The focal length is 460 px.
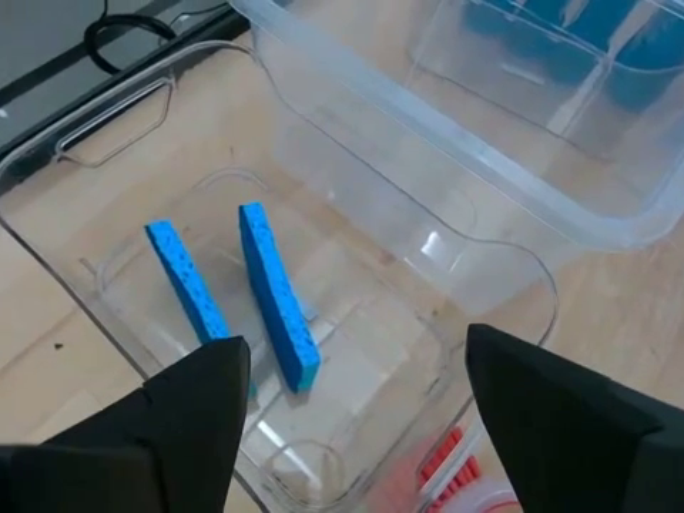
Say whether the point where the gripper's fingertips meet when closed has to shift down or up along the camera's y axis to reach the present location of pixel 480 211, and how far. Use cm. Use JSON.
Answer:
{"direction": "up", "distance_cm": 4.3}

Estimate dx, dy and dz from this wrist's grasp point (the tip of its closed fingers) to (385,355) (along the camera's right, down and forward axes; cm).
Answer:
(2.6, 4.5, 19.8)

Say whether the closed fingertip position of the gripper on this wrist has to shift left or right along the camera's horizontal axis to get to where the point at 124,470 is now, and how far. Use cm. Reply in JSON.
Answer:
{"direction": "left", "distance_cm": 2.7}

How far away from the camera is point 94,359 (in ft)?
0.928

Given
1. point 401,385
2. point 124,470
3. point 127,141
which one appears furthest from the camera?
point 127,141

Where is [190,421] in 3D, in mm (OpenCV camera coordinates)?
(-23, 25, 68)

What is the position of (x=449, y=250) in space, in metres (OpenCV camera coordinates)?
(0.066, -0.004, 0.291)

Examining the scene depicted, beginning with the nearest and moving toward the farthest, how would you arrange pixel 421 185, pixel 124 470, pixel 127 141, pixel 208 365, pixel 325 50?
pixel 124 470 → pixel 208 365 → pixel 325 50 → pixel 421 185 → pixel 127 141

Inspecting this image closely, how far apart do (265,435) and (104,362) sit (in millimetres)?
113

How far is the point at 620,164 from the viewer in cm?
41.4

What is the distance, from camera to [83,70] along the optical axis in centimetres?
151.4

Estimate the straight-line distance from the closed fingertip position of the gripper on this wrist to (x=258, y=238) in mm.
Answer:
163

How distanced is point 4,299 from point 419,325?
281mm

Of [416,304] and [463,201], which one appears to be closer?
[463,201]

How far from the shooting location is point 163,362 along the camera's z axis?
28.7 centimetres

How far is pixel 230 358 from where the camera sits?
0.088 meters

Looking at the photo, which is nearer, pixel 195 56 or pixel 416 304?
pixel 416 304

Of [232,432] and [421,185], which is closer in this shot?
[232,432]

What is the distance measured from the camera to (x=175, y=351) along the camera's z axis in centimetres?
29.2

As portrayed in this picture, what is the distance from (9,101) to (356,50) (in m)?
1.504

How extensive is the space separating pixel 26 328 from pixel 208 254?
0.127 metres

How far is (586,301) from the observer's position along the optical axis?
0.346 m

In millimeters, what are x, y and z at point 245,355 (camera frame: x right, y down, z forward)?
(-21, 22, 99)

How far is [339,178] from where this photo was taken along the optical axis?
0.326m

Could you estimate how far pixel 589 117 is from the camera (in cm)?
43.6

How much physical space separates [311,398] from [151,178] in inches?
8.17

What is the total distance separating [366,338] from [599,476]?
0.247 metres
